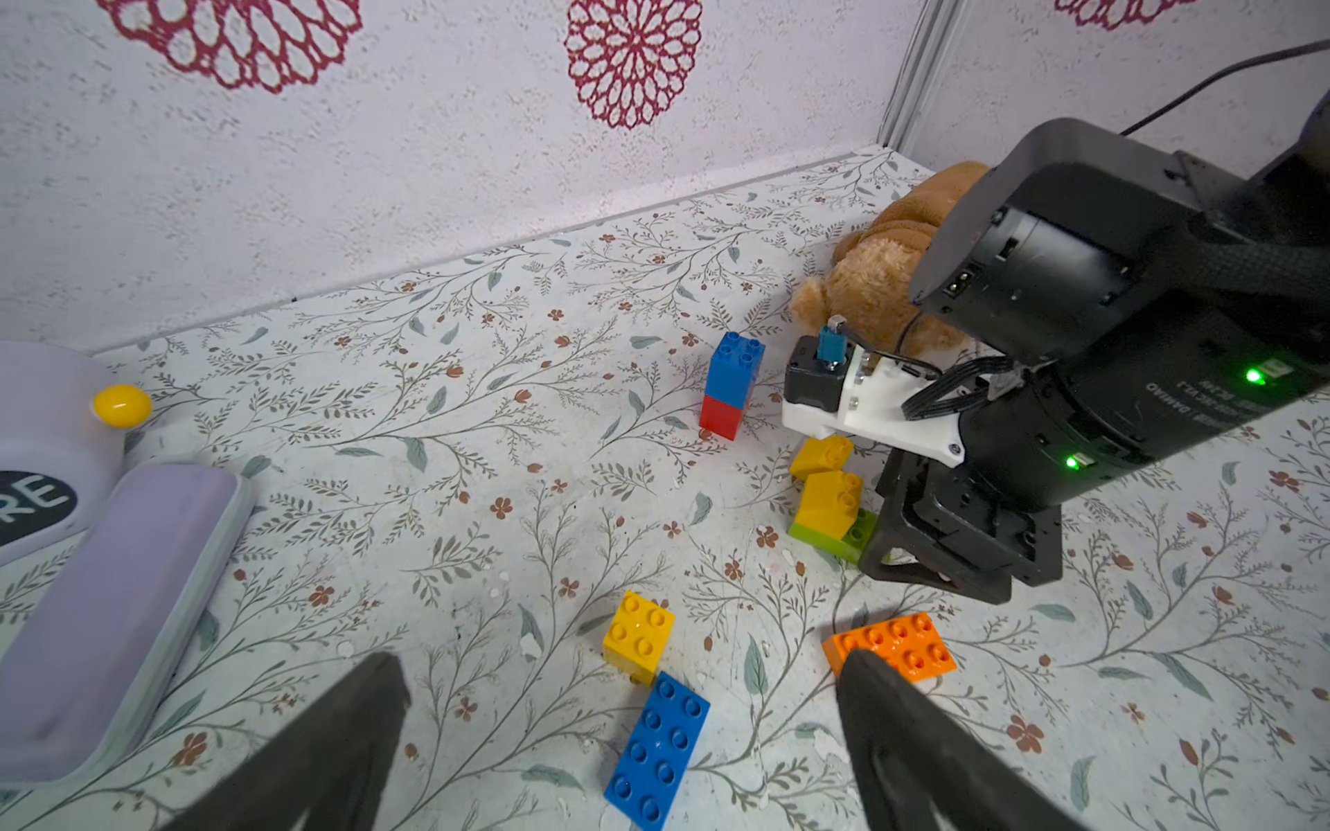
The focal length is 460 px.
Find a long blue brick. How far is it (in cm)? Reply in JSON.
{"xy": [658, 750], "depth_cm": 24.4}
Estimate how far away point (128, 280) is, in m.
0.441
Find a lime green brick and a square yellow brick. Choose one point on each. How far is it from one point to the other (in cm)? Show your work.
Lime green brick: at (843, 543), depth ≈ 31.2 cm
Square yellow brick: at (641, 636), depth ≈ 25.9 cm
Gap across the image ≈ 14.1 cm
Depth gap = 31.2 - 25.9 = 5.3 cm
Straight-line distance = √(gap across the image² + depth gap²) = √(14.1² + 5.3²) = 15.1 cm
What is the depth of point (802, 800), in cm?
24.7
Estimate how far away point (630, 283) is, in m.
0.514
